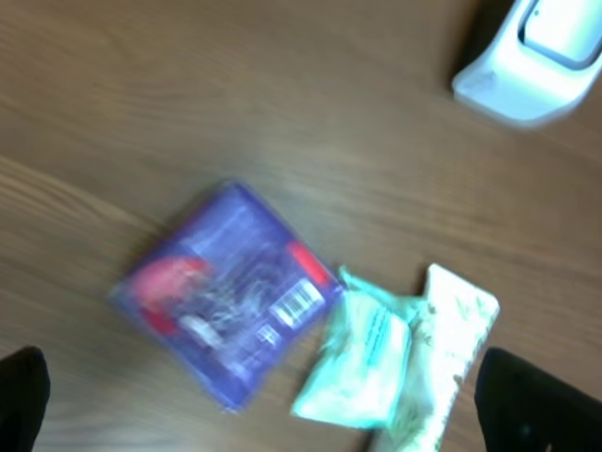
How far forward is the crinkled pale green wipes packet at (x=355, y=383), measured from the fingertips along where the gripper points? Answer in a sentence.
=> That'd be 17.3cm.
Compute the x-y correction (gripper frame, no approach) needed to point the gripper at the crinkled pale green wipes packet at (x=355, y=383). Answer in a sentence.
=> It needs 8.3cm right and 19.0cm down.
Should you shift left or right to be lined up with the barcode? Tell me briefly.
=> Right!
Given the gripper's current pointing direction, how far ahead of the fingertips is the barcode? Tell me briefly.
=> Close to 17.0cm.
